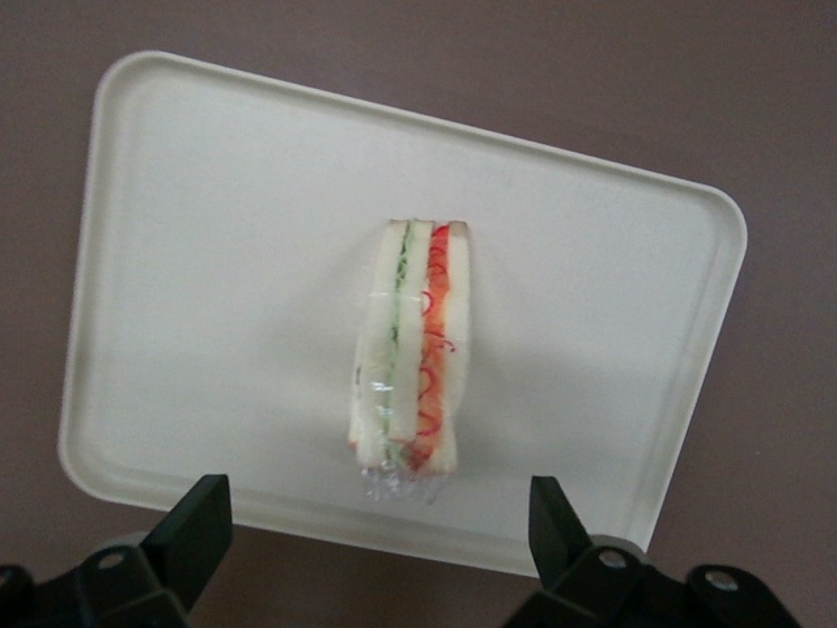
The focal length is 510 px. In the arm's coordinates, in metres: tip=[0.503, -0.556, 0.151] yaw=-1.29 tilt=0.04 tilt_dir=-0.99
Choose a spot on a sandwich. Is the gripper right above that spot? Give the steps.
Sandwich: at (412, 347)
Where the gripper would land: (388, 415)
Error right in the picture ≈ 0.011 m
Error up in the picture ≈ 0.029 m
Picture right, in the arm's axes = (cos(yaw), sin(yaw)) = (cos(-1.29), sin(-1.29)) = (0.277, -0.961)
Picture up, in the arm's axes = (-sin(yaw), cos(yaw)) = (0.961, 0.277)
Move = error right × picture right + error up × picture up = 0.011 × (0.277, -0.961) + 0.029 × (0.961, 0.277) = (0.031, -0.003) m
Target = tip + move = (0.503, -0.556) + (0.031, -0.003) = (0.534, -0.559) m
Distance to move = √(0.031² + (-0.003)²) = 0.031 m
Lined up (within 0.02 m)? 0.031 ≥ 0.02, so no
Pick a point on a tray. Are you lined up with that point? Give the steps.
Tray: at (209, 262)
Where the gripper would land: (388, 415)
Error right in the picture ≈ -0.106 m
Error up in the picture ≈ 0.066 m
Picture right, in the arm's axes = (cos(yaw), sin(yaw)) = (cos(-1.29), sin(-1.29)) = (0.277, -0.961)
Picture up, in the arm's axes = (-sin(yaw), cos(yaw)) = (0.961, 0.277)
Move = error right × picture right + error up × picture up = -0.106 × (0.277, -0.961) + 0.066 × (0.961, 0.277) = (0.034, 0.120) m
Target = tip + move = (0.503, -0.556) + (0.034, 0.120) = (0.537, -0.436) m
Distance to move = √(0.034² + 0.120²) = 0.125 m
Lined up (within 0.02 m)? 0.125 ≥ 0.02, so no
